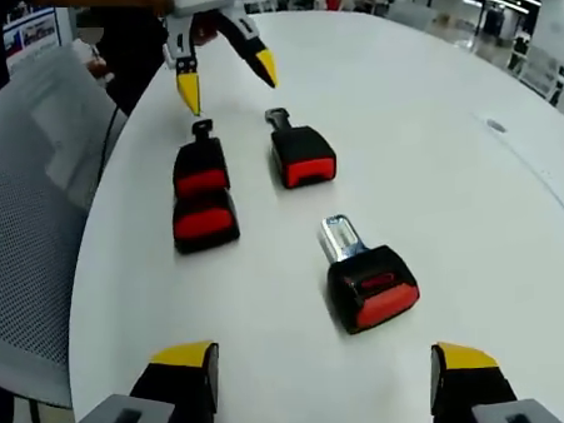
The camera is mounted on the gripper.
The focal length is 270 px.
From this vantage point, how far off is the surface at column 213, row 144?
roughly 25.9 centimetres
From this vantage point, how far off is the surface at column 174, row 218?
roughly 19.5 centimetres
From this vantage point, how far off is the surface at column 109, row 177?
roughly 28.9 centimetres
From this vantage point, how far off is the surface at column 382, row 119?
roughly 33.2 centimetres
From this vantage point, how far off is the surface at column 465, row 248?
roughly 19.3 centimetres
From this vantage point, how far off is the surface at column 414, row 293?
roughly 15.0 centimetres
